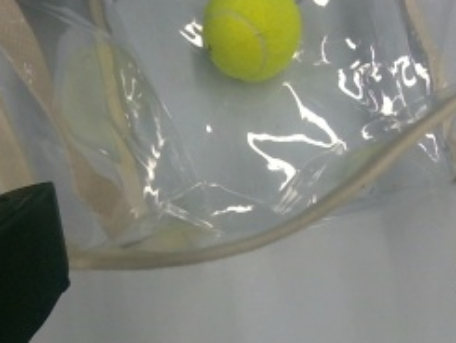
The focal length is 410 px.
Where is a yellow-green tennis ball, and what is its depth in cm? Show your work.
Pixel: (252, 13)
Endpoints: (203, 30), (300, 30)
Span in the image = 300 - 203 = 97 px
Actual span ~ 6.3 cm
Distance = focal length * actual span / span in the image = 410 * 6.3 / 97 = 26.6 cm
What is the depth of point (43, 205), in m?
0.078
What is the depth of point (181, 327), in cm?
28.1
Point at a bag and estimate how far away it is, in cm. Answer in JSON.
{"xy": [196, 161], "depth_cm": 30.0}
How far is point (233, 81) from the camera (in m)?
0.311
